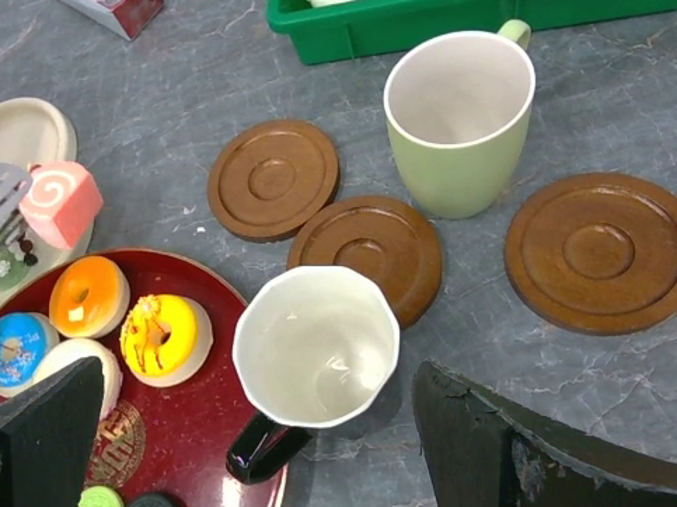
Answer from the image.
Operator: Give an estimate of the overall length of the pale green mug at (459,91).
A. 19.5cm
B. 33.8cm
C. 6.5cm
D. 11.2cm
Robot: D.
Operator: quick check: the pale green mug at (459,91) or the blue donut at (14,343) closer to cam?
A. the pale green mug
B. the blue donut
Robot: A.
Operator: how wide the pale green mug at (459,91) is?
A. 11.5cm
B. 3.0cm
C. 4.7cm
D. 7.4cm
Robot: D.
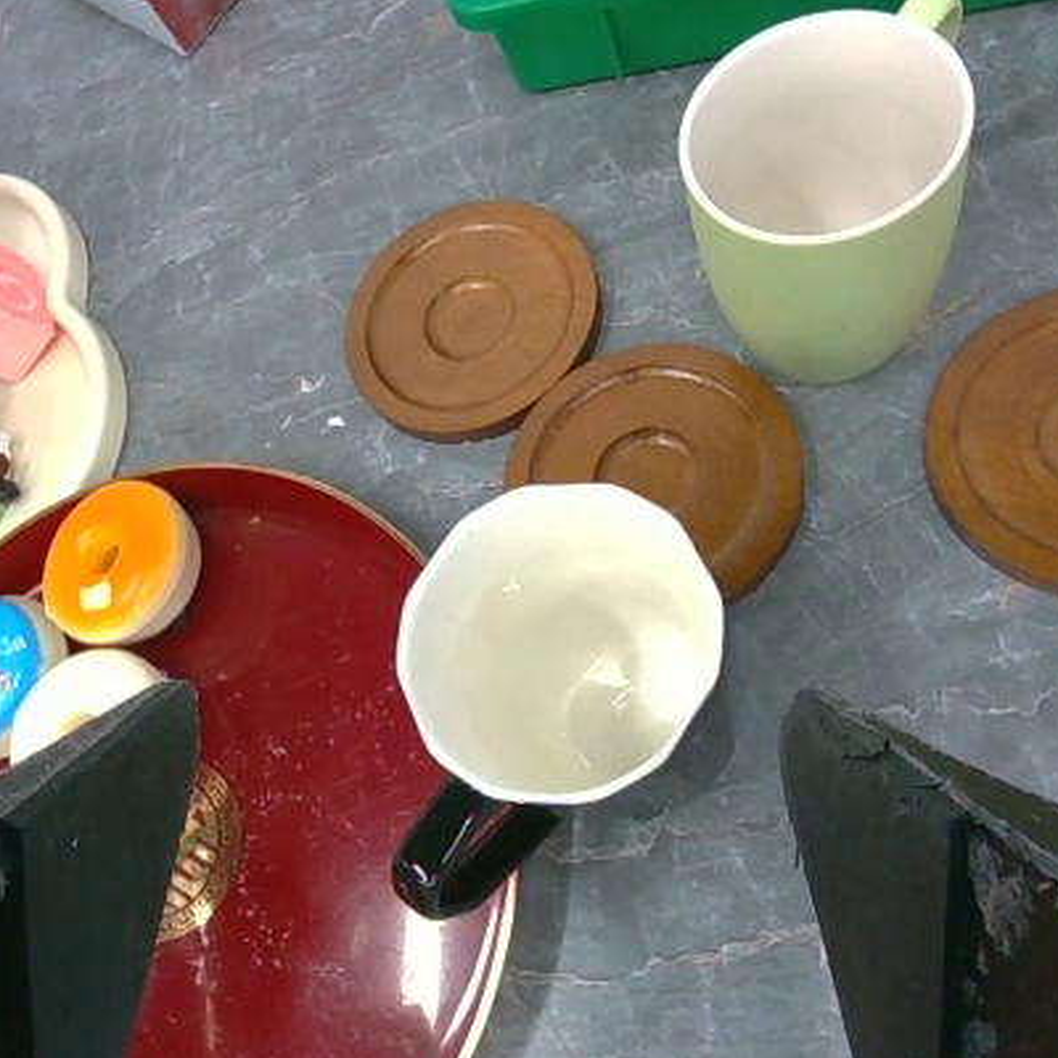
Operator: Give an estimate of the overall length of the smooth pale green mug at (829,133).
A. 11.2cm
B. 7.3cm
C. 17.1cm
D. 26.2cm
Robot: A.
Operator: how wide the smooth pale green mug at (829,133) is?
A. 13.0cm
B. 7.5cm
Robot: B.
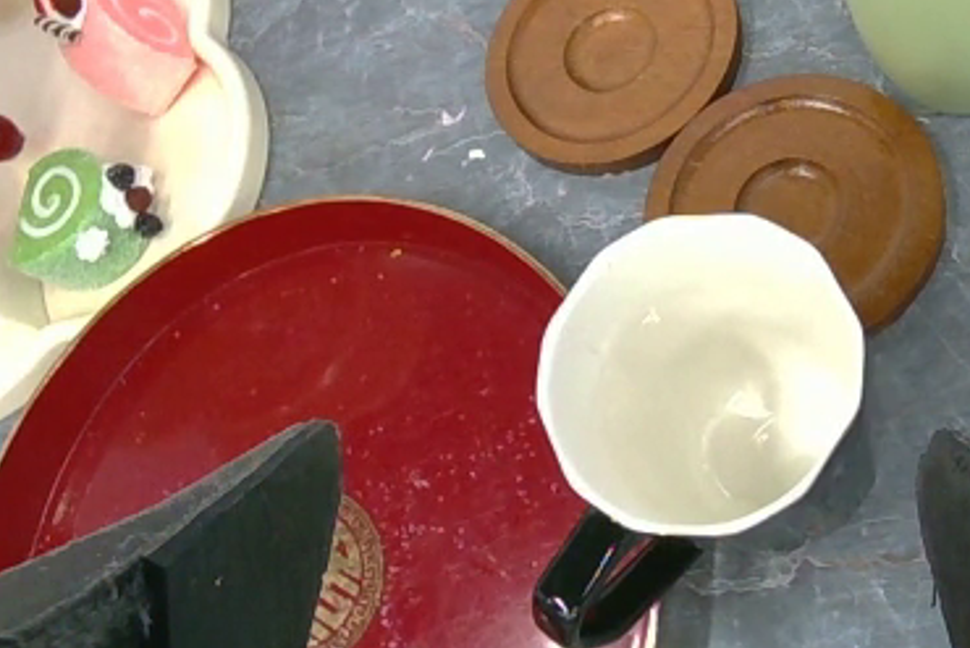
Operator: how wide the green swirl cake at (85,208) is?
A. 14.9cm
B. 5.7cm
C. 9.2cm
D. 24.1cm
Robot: B.
